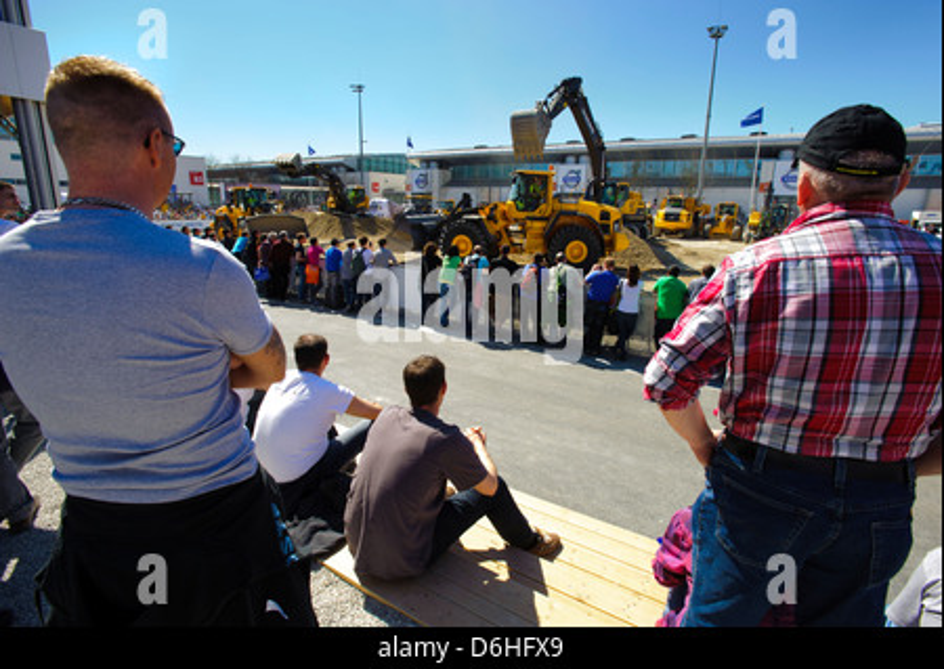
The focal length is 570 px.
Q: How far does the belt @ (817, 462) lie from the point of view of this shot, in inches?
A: 43.4
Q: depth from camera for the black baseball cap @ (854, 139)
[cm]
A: 108.3
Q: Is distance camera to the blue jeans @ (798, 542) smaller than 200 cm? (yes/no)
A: Yes
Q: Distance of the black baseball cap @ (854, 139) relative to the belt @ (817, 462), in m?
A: 0.623
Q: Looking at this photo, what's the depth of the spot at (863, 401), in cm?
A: 107.3
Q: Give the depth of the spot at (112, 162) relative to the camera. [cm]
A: 106.1
